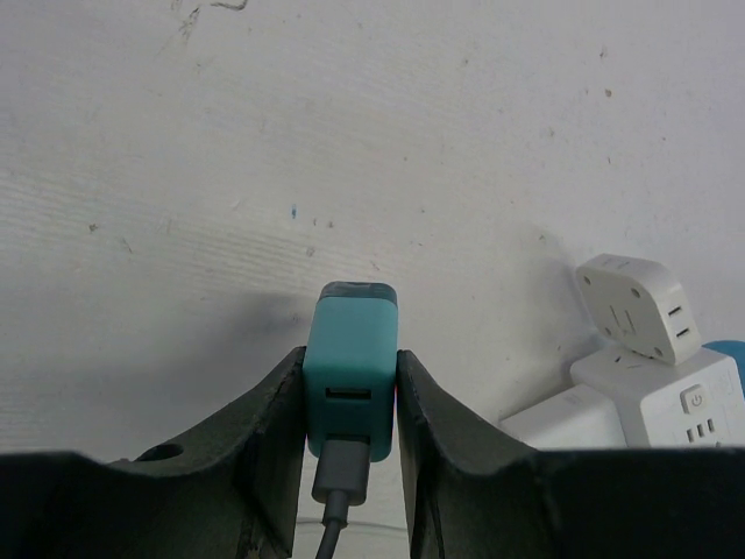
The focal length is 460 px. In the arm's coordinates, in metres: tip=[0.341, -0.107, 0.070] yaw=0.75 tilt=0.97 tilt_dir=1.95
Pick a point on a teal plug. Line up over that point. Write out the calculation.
Teal plug: pixel (349, 355)
Spot straight below the gripper: (354, 358)
Gap right in the picture ≈ -0.011 m
Gap up in the picture ≈ 0.004 m
Picture right, in the arm's axes = (cos(yaw), sin(yaw)) = (cos(0.75), sin(0.75)) = (0.732, 0.682)
Picture up, in the arm's axes = (-sin(yaw), cos(yaw)) = (-0.682, 0.732)
Move = gap right × picture right + gap up × picture up = -0.011 × (0.732, 0.682) + 0.004 × (-0.682, 0.732) = (-0.011, -0.005) m
New position = tip + move = (0.341, -0.107) + (-0.011, -0.005) = (0.330, -0.112) m
Length of the move = √((-0.011)² + (-0.005)²) = 0.012 m
Already lined up (within 0.02 m)? 0.012 < 0.02, so yes
